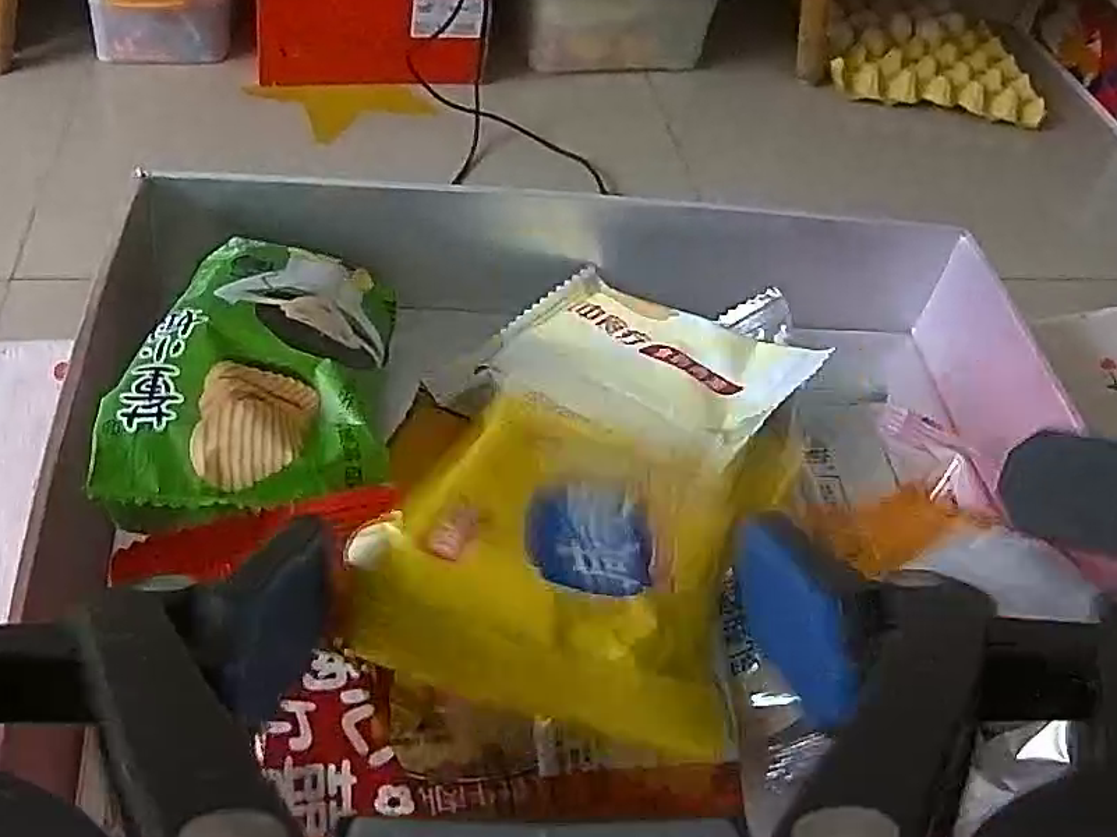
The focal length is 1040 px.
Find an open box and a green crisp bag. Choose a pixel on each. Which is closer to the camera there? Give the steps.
Open box: pixel (547, 214), depth ≈ 28.7 cm
Green crisp bag: pixel (240, 388), depth ≈ 19.0 cm
Depths: 19.0 < 28.7
Answer: green crisp bag
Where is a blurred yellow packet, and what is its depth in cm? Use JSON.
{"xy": [547, 544], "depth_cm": 14.4}
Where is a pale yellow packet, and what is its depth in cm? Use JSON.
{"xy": [658, 360], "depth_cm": 25.6}
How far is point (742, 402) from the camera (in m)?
0.24
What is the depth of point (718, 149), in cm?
100.4
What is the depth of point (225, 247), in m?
0.25
